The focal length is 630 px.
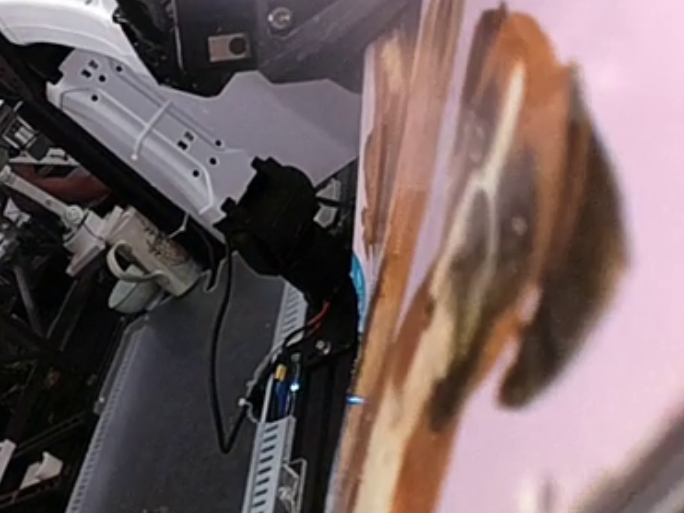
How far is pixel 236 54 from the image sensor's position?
196 millimetres

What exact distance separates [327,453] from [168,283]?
1.620 feet

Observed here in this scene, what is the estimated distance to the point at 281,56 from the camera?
0.576ft

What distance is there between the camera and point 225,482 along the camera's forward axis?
21.79 inches

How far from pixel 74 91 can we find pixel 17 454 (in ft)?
2.446

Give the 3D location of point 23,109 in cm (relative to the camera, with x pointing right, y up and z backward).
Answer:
(-41.1, 18.8, -72.9)

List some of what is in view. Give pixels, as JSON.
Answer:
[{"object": "cover", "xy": [659, 141]}]

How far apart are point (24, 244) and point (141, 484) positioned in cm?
328.4

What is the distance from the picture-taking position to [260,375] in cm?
62.7

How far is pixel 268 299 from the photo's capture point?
2.360 feet

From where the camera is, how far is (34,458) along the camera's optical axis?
0.887m

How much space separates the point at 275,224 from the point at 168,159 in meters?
0.109

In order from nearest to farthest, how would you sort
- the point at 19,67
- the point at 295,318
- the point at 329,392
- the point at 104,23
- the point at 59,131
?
the point at 104,23 < the point at 19,67 < the point at 329,392 < the point at 295,318 < the point at 59,131

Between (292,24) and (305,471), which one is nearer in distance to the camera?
(292,24)

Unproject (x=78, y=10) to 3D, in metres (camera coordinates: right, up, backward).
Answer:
(-0.163, 0.154, -0.350)

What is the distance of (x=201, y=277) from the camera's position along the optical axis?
90.2 centimetres

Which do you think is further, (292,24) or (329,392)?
(329,392)

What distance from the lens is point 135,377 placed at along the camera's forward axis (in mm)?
854
